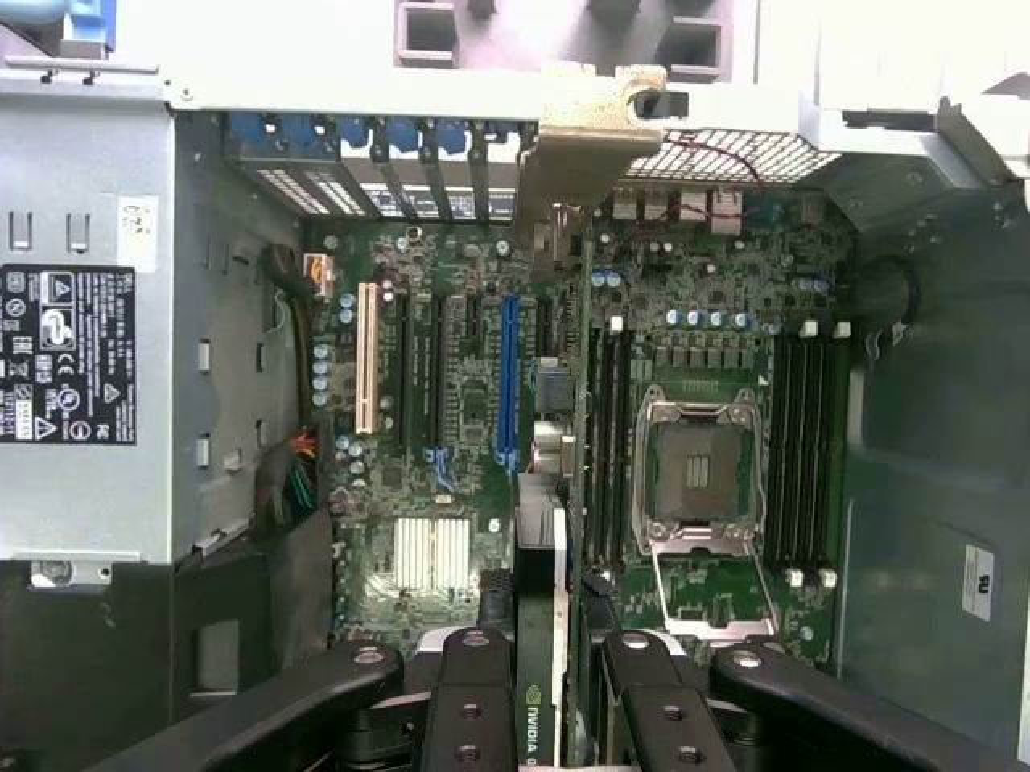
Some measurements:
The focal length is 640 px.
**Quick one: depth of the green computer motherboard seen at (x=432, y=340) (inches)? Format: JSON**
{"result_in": 14.6}

